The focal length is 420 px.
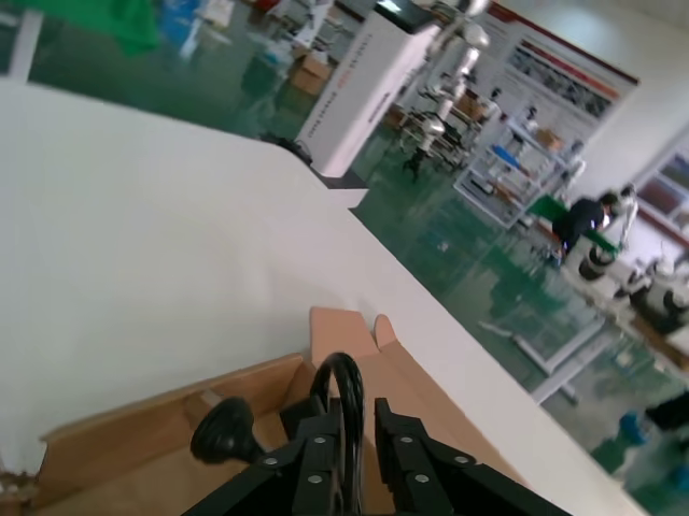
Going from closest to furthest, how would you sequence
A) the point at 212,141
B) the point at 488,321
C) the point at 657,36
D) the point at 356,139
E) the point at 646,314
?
the point at 212,141 → the point at 646,314 → the point at 356,139 → the point at 488,321 → the point at 657,36

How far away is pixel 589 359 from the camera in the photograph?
1.618 metres

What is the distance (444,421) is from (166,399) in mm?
292

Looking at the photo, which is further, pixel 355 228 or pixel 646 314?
pixel 646 314

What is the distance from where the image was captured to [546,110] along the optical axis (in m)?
5.902

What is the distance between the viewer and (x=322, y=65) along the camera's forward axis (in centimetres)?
503.3

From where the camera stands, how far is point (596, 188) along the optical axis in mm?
5599

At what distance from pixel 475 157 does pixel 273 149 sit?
539.6 centimetres

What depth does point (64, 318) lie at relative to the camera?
0.294 meters

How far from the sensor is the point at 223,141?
0.701 meters

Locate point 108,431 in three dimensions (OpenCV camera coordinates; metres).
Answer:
(-0.117, 0.084, 0.204)

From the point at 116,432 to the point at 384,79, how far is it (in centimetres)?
206.8

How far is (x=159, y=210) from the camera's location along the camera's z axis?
45.5 centimetres

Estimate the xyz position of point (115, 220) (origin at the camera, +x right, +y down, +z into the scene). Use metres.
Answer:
(-0.222, -0.038, 0.403)

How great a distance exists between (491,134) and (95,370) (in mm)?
6246

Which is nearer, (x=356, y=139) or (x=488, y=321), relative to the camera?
(x=356, y=139)

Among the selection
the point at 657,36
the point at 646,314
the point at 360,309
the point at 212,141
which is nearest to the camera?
the point at 360,309

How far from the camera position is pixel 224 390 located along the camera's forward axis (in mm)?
262

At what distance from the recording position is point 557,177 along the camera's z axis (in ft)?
17.834

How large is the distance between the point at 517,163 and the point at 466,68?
354.2 cm

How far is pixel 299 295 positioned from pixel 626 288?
148.8cm

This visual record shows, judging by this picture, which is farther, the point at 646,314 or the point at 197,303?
the point at 646,314

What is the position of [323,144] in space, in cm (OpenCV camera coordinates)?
(-11.9, -59.6, 217.6)
